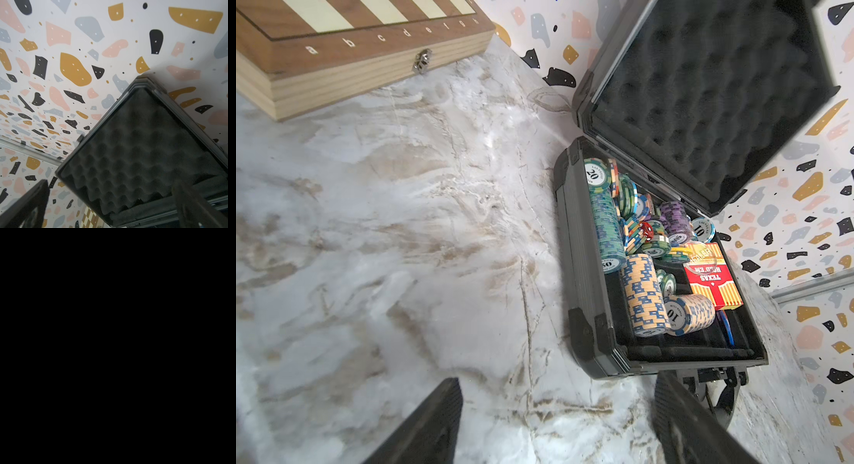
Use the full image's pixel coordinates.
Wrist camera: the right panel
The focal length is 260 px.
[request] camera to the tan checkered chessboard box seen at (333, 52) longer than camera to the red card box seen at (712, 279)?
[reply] No.
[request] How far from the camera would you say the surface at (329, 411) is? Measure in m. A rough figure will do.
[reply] 0.12 metres.
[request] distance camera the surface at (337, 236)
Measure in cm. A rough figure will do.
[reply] 15 centimetres.
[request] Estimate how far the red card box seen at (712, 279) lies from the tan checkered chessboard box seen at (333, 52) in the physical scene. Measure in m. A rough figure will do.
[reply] 0.43 metres.
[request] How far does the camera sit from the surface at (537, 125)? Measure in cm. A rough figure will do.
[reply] 33 centimetres.
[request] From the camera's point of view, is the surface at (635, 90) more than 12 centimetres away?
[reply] Yes.
